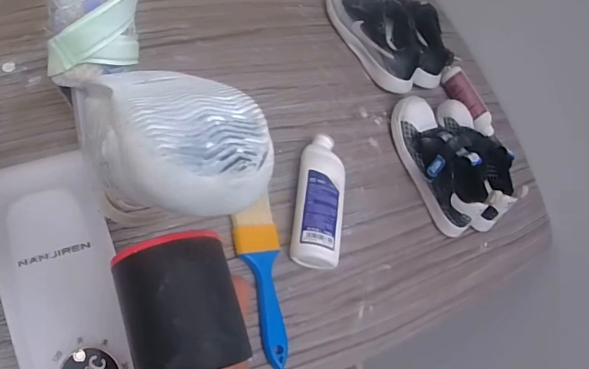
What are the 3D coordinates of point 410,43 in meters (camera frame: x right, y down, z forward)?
(0.176, -0.190, 0.627)

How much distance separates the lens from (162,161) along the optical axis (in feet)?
0.56

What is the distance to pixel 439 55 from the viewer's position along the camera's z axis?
653mm

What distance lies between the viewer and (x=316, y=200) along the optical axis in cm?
46.6

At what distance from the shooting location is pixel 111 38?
29.4 centimetres

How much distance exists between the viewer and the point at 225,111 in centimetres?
20.8

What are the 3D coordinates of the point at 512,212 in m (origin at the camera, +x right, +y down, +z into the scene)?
(0.347, 0.033, 0.669)

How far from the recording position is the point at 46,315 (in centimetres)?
27.5

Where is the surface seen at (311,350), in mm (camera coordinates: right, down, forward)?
(24, 155, 435)

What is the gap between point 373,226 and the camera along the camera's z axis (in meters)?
0.53

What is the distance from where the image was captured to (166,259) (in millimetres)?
205

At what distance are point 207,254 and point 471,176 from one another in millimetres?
415

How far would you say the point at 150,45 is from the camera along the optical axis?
1.666 ft
